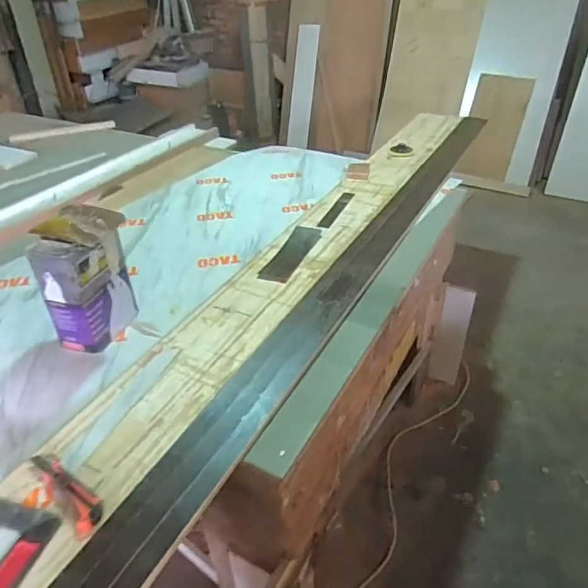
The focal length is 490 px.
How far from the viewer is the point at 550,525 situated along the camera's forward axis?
1639 millimetres

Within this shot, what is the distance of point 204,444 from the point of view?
83.0 centimetres

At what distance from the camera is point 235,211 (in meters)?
1.639

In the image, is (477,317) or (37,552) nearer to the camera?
(37,552)

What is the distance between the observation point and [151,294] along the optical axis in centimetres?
124.8

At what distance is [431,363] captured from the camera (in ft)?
6.808

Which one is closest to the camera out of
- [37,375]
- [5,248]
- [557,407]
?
[37,375]

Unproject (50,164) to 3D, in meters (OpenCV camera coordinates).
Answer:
(-1.094, -0.580, 2.210)

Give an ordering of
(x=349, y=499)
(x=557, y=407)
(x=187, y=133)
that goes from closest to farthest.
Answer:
1. (x=349, y=499)
2. (x=557, y=407)
3. (x=187, y=133)

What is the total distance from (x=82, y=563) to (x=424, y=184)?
4.903 feet

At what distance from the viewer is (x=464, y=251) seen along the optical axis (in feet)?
8.105

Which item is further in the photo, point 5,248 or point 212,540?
point 5,248

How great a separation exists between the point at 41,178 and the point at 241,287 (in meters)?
1.416

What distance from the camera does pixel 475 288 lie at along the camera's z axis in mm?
2472

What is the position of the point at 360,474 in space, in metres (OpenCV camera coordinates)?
(0.231, 0.626, 1.703)

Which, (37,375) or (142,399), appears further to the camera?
(37,375)

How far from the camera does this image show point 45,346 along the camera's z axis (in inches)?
42.08

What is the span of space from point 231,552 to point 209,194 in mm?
1145

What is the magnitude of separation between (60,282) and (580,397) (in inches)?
79.49

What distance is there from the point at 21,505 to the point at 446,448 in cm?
145.9

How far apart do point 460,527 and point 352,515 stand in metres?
0.348

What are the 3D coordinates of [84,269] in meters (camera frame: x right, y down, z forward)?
(-0.417, -0.050, 0.978)

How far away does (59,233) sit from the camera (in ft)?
3.224
